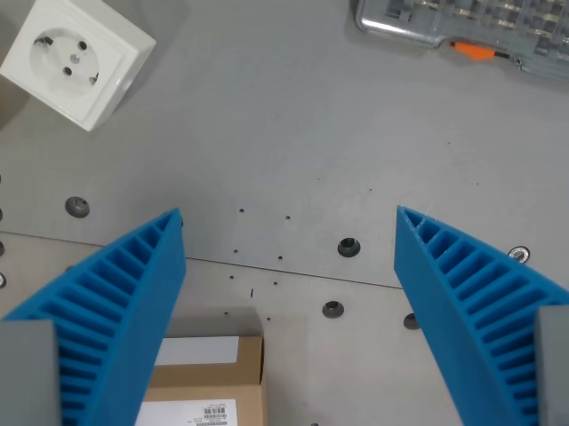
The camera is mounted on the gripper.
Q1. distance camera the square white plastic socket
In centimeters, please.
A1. Around 33.1 cm.

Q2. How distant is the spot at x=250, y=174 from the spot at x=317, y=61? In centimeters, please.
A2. Around 9.4 cm.

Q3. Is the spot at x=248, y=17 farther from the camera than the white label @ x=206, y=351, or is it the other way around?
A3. The white label @ x=206, y=351.

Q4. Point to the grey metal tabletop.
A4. x=293, y=124

